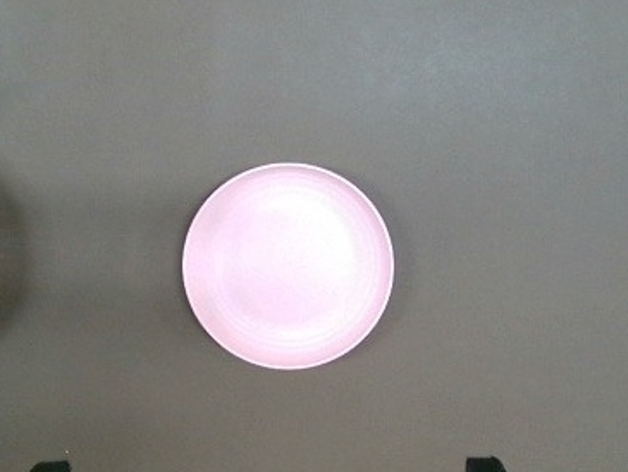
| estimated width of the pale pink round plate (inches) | 7.9 |
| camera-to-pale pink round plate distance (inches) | 25.1 |
